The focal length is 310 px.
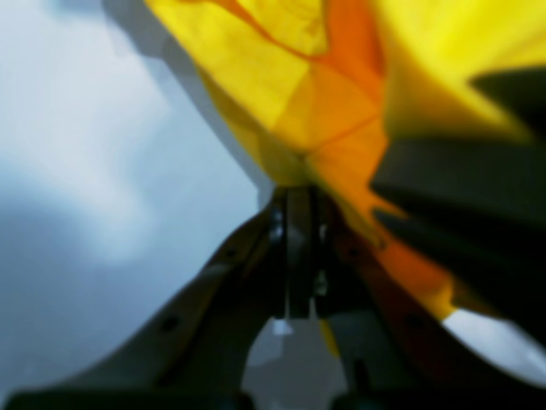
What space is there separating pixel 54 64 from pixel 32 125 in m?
0.03

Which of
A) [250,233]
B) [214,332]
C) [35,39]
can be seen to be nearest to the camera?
[214,332]

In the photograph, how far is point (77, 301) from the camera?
13.1 centimetres

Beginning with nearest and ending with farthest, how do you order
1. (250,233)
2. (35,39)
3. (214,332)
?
(214,332) → (250,233) → (35,39)

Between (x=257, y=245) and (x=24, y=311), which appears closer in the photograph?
(x=257, y=245)

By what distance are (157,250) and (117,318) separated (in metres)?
0.03

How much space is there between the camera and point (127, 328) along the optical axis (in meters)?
0.13

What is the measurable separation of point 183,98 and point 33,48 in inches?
2.50

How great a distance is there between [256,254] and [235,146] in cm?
5.3

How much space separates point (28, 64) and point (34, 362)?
12.2 cm

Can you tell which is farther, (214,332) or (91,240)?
(91,240)

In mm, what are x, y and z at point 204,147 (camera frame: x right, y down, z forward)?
(-27, -23, 124)

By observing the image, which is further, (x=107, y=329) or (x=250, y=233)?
(x=107, y=329)

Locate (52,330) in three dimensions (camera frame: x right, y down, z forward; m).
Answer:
(-0.091, 0.052, 0.132)

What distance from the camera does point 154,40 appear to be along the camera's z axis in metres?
0.12

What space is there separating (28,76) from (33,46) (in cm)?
1.2

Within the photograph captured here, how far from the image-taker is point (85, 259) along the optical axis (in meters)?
0.13

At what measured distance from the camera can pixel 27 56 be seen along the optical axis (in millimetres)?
128

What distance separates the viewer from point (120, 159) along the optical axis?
5.00 inches

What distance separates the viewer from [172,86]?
0.406 ft

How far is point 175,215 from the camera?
0.413ft

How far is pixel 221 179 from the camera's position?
124mm

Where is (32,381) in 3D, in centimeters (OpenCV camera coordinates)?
(-10.1, 7.4, 13.4)
